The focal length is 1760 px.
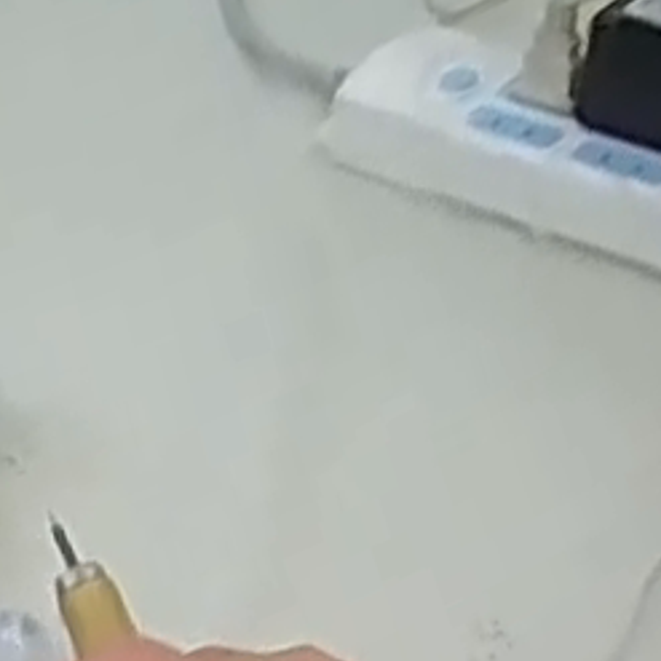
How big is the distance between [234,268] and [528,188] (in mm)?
104

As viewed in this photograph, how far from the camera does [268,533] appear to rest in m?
0.484

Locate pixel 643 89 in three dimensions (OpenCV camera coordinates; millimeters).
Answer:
(106, -81, 606)

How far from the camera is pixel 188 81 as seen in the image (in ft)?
2.320

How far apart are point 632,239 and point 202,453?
0.168 m

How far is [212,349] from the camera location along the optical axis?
1.839 ft

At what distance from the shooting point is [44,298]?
2.040 ft

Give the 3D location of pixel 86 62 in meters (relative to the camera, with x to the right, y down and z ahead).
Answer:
(-0.097, -0.106, 0.721)

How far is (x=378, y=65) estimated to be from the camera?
2.141ft

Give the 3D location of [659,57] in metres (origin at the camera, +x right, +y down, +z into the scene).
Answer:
(0.111, -0.091, 0.600)

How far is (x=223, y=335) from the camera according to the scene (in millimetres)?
566

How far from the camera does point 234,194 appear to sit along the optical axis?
2.102ft

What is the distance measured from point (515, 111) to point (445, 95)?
0.026 m

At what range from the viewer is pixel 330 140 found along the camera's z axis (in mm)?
656

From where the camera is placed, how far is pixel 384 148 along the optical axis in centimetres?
64.1
